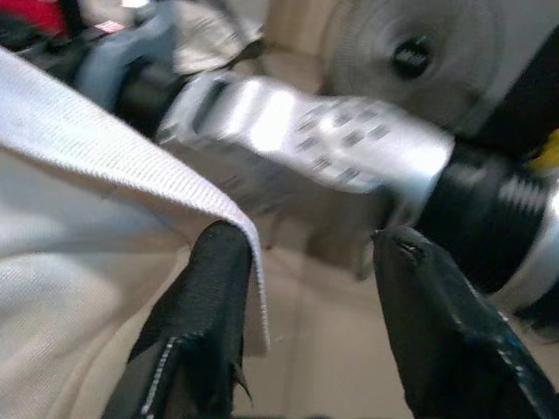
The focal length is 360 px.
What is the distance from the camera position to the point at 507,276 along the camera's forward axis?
0.144 metres

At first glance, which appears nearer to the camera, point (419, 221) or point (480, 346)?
point (480, 346)

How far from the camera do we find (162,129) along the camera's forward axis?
0.162 metres

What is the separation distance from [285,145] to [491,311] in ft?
0.337

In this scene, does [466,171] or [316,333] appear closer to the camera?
[466,171]

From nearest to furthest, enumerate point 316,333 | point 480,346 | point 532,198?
1. point 480,346
2. point 532,198
3. point 316,333

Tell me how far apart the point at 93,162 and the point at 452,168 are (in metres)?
0.128

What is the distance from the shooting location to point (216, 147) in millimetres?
155

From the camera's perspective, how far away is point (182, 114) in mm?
160

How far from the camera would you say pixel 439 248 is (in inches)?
3.23

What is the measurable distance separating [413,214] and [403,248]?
0.219 ft

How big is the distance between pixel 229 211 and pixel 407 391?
0.191 feet

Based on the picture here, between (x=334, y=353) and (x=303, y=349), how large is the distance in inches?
2.90

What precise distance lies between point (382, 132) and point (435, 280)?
0.088 m

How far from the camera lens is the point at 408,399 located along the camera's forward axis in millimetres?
75

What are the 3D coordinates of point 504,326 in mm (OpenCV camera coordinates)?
(39, 20, 62)

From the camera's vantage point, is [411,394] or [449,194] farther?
[449,194]

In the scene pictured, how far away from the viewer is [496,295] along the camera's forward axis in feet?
0.494

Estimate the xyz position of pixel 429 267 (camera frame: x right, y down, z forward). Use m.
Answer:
(0.031, 0.012, 0.074)

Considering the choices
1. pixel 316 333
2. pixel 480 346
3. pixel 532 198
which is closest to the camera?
pixel 480 346

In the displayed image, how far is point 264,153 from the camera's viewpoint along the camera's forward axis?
5.82 inches

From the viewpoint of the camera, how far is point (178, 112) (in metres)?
0.161

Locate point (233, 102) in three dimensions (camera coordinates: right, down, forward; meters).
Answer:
(-0.021, -0.048, 0.157)
